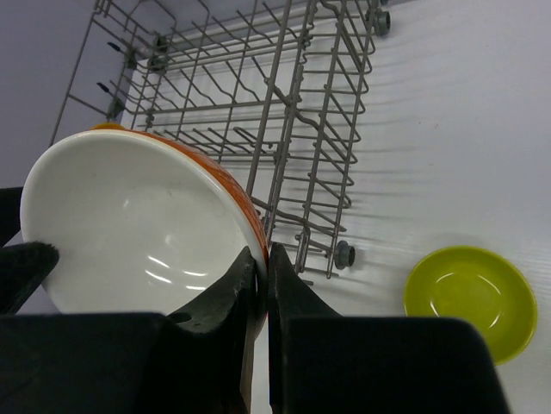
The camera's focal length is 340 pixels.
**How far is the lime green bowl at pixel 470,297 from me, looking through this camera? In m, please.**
0.358

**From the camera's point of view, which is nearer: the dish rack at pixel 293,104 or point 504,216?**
dish rack at pixel 293,104

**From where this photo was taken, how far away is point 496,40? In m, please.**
0.409

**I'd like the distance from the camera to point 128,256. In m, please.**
0.187

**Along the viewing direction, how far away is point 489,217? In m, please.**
0.372

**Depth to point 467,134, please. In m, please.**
0.401

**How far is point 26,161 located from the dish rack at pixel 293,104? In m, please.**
0.587

